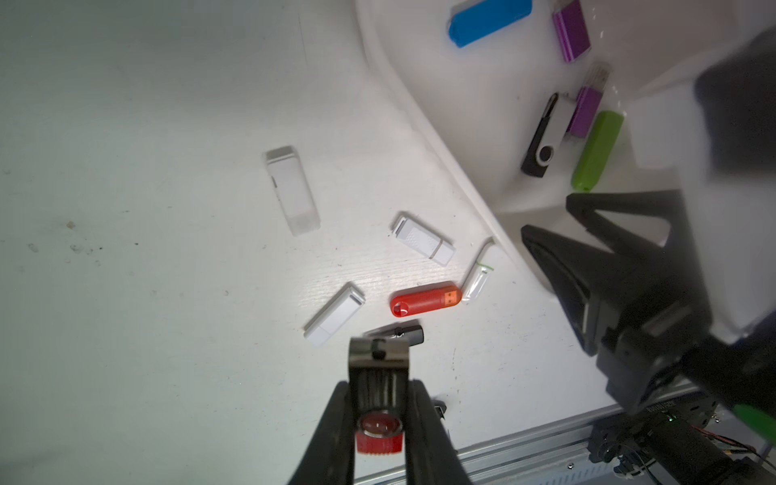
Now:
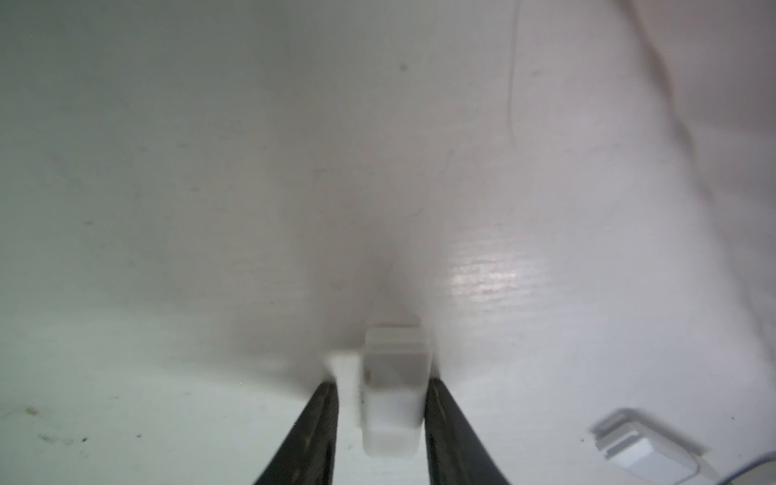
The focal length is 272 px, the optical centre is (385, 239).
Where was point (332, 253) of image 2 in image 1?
[244, 116]
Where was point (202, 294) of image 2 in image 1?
[183, 138]
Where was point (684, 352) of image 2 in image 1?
[408, 169]
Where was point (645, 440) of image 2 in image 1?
[407, 221]
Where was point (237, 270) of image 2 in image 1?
[201, 125]
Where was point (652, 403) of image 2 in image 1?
[409, 204]
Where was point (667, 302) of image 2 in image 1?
[388, 140]
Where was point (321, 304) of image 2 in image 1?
[241, 144]
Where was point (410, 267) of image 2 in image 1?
[279, 123]
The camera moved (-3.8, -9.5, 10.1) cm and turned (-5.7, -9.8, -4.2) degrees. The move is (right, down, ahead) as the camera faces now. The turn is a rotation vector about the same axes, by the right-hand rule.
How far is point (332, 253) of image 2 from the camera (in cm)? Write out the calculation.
In image 1: (244, 116)
Lens distortion: small
With the camera's turn undone = (244, 116) rotated by (5.7, 9.8, 4.2) degrees = (303, 83)
Disparity in y = 83 - 253 = -170 px
Pixels from centre = 83 - 239 = -156 px
Depth = (focal length * move down - pixels from centre * move ahead) / disparity = (272 * (-9.5) - (-156) * 10.1) / (-170) = (-2584 - (-1575.6)) / (-170) = -1008.4 / (-170) = 5.9 cm
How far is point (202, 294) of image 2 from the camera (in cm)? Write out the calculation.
In image 1: (183, 138)
Lens distortion: small
With the camera's turn undone = (183, 138) rotated by (5.7, 9.8, 4.2) degrees = (249, 106)
Disparity in y = 106 - 294 = -188 px
Pixels from centre = 106 - 239 = -133 px
Depth = (focal length * move down - pixels from centre * move ahead) / disparity = (272 * (-9.5) - (-133) * 10.1) / (-188) = (-2584 - (-1343.3)) / (-188) = -1240.7 / (-188) = 6.6 cm
